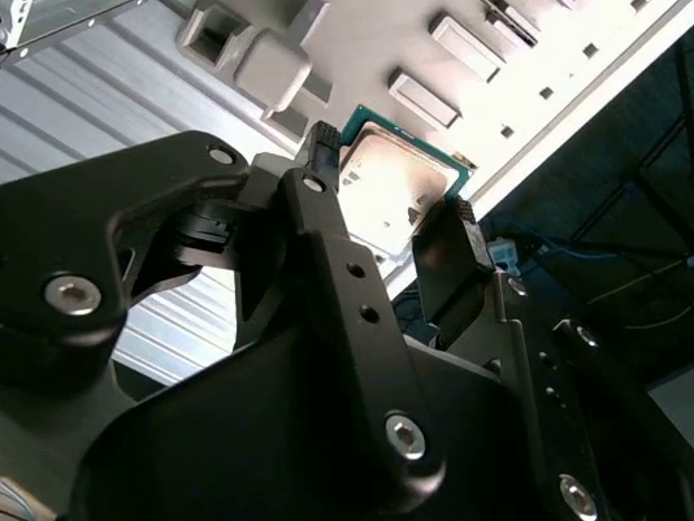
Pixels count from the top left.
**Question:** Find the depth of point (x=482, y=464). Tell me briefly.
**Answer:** The distance between the lens and point (x=482, y=464) is 7.7 cm.

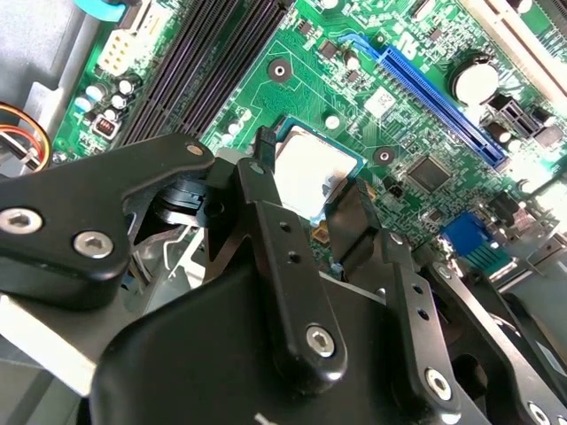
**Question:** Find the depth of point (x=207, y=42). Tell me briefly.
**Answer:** The distance between the lens and point (x=207, y=42) is 16.5 cm.

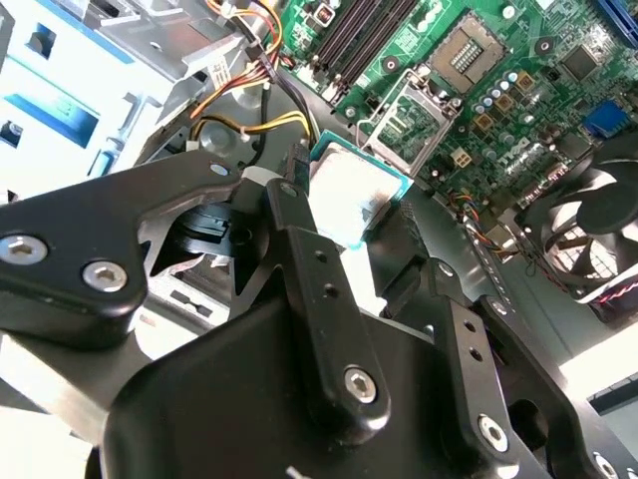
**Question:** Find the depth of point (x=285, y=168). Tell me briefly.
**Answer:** The distance between the lens and point (x=285, y=168) is 13.5 cm.

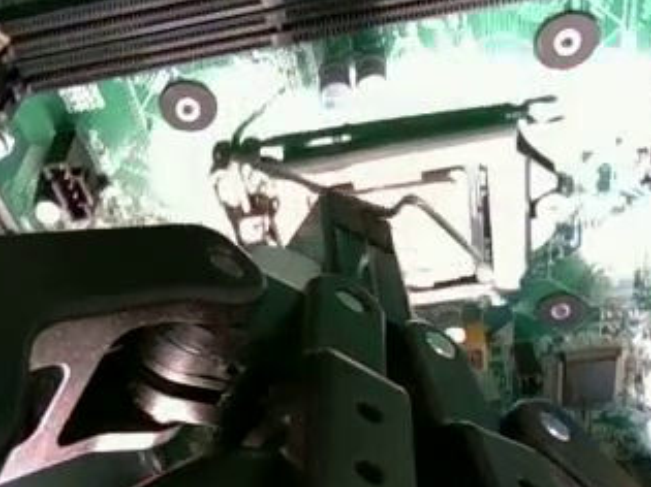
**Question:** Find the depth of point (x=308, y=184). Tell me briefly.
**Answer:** The distance between the lens and point (x=308, y=184) is 17.9 cm.

